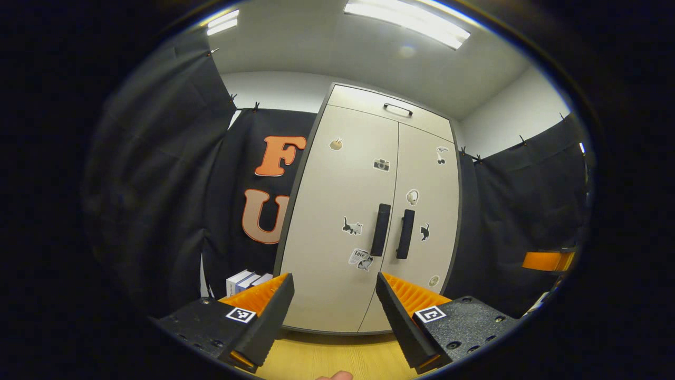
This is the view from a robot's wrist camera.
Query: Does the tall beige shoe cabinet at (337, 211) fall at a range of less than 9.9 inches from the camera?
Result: no
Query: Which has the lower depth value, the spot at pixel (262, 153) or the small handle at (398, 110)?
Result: the small handle at (398, 110)
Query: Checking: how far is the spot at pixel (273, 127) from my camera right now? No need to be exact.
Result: 38 inches
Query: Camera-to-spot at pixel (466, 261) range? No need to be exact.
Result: 30 inches
